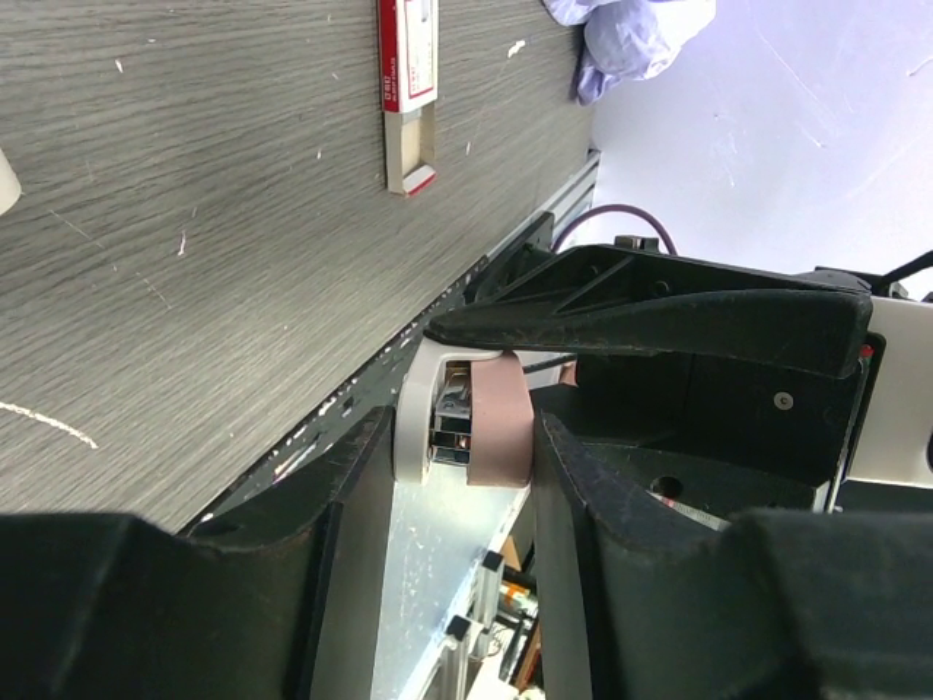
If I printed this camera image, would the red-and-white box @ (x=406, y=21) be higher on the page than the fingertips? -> yes
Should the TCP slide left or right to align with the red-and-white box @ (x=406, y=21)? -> left
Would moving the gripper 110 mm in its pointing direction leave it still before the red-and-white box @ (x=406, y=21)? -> yes
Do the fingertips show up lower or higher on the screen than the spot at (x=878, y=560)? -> higher
